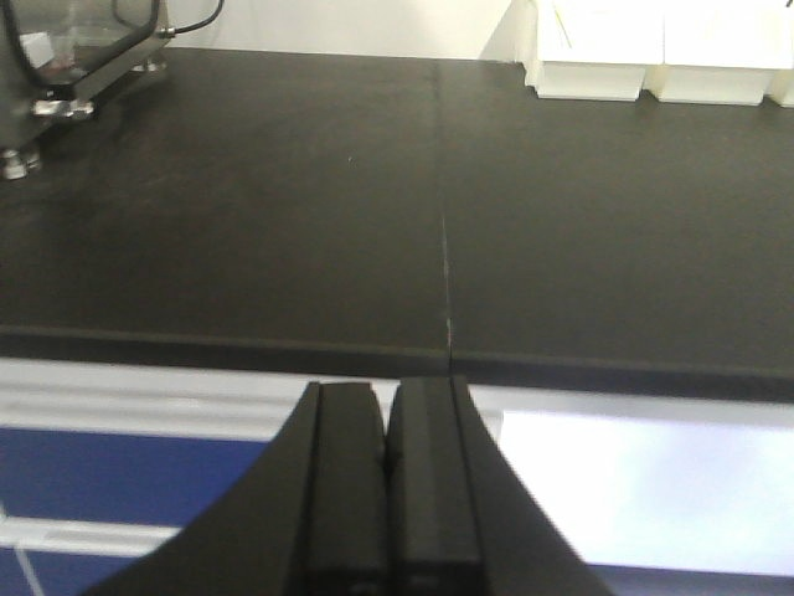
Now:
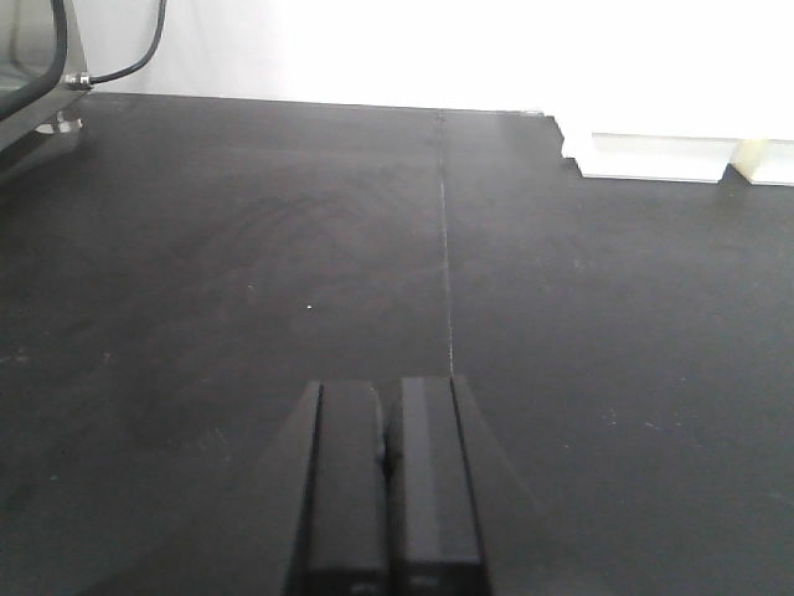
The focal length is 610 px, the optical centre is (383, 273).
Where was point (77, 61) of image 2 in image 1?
[164, 18]
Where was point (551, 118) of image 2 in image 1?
[520, 63]
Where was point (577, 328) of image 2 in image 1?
[521, 168]
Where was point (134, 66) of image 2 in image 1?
[205, 21]
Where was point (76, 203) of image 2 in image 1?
[178, 109]
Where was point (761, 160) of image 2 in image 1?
[665, 82]
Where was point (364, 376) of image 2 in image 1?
[386, 187]
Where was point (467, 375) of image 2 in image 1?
[449, 187]
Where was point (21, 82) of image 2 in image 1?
[125, 33]
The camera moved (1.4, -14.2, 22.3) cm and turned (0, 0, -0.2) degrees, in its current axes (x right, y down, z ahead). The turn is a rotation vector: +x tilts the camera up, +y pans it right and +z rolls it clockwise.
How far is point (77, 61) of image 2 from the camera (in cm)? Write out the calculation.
In image 1: (164, 18)
Lens distortion: small
Without the rotation = (164, 18) rotated by (0, 0, 0.2) degrees = (165, 17)
Parallax in x = 165 − 77 = 88 px
Pixels from centre = 165 − 383 = -218 px
Depth = (focal length × move right − pixels from centre × move ahead) / parallax = (610 × 1.4 − (-218) × 22.3) / 88 = (854 − (-4861.4)) / 88 = 5715.4 / 88 = 64.9 cm
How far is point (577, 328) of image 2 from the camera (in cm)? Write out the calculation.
In image 1: (521, 168)
Lens distortion: small
Without the rotation = (521, 168) rotated by (0, 0, 0.2) degrees = (521, 168)
Parallax in y = 168 − 328 = -160 px
Pixels from centre = 168 − 273 = -105 px
Depth = (focal length × move down − pixels from centre × move ahead) / parallax = (610 × (-14.2) − (-105) × 22.3) / (-160) = (-8662 − (-2341.5)) / (-160) = -6320.5 / (-160) = 39.5 cm
